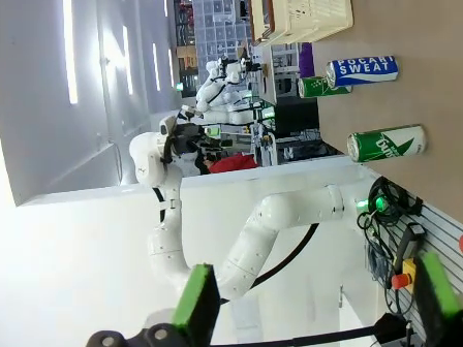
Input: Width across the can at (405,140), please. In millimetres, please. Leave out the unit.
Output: 49
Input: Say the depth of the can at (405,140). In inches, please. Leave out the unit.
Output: 24.4
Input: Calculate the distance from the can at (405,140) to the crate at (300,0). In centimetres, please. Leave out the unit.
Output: 43.5
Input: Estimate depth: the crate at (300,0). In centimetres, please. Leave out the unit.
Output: 83.5
